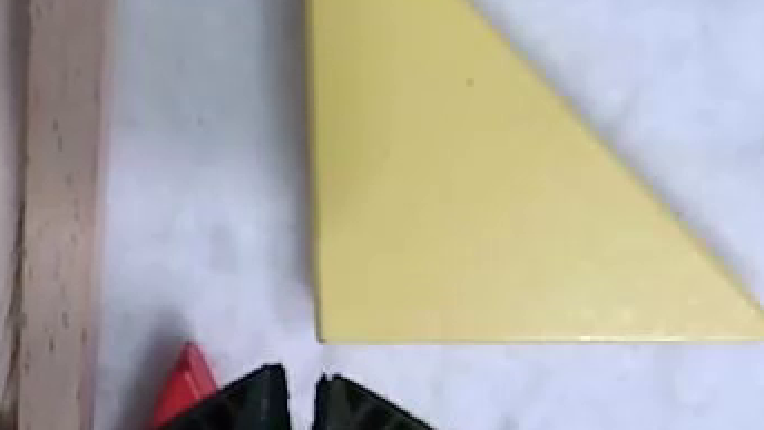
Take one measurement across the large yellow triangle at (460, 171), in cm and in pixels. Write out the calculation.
True size ~ 4.5 cm
Edges: (317, 310), (547, 87)
Size in the image = sqrt((547 - 317)**2 + (310 - 87)**2) = 320 px
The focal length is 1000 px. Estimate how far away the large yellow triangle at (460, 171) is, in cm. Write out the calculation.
Distance = focal length * true size / size in the image = 1000 * 4.5 / 320 = 14.1 cm
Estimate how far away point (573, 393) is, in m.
0.163
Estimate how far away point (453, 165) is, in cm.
13.9
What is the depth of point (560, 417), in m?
0.164
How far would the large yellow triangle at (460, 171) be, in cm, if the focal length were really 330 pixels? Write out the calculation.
Distance = focal length * true size / size in the image = 330 * 4.5 / 320 = 4.6 cm
